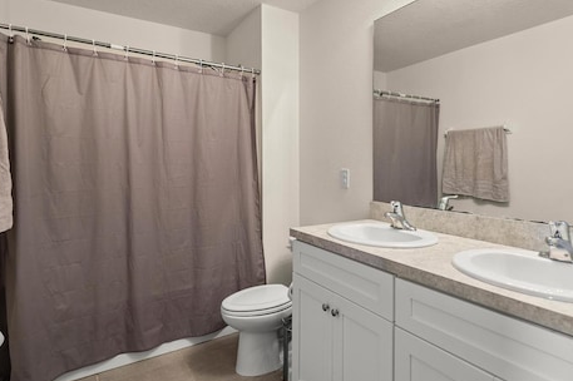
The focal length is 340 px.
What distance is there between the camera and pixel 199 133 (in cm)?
233

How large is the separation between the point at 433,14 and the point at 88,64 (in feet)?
6.21

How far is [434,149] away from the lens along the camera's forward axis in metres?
1.58

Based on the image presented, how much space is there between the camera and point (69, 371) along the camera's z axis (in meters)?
2.11

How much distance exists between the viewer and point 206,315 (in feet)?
7.94

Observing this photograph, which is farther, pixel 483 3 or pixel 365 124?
pixel 365 124

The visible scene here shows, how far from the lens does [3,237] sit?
1932 mm

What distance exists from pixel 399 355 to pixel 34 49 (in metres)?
2.26

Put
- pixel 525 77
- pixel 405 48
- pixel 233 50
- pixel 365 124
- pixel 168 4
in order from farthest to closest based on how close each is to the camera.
pixel 233 50 > pixel 168 4 > pixel 365 124 > pixel 405 48 > pixel 525 77

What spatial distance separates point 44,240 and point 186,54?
1658 mm

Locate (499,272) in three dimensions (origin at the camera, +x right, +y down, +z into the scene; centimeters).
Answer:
(73, 28, 113)

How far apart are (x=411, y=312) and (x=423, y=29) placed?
130 cm

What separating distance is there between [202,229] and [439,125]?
1609 mm

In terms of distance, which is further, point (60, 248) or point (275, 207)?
point (275, 207)

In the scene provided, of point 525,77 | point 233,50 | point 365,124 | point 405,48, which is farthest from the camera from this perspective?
point 233,50

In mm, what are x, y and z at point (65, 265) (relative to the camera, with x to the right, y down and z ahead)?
(-1182, 394, 2050)

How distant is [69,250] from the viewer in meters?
2.06

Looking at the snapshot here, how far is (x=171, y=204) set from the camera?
2.29 meters

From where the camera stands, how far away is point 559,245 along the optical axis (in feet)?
3.34

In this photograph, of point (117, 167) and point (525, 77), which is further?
point (117, 167)

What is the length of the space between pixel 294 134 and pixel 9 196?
63.7 inches

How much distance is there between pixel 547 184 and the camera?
1162 mm

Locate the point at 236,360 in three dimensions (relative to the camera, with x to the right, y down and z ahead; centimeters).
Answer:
(-29, 103, 223)
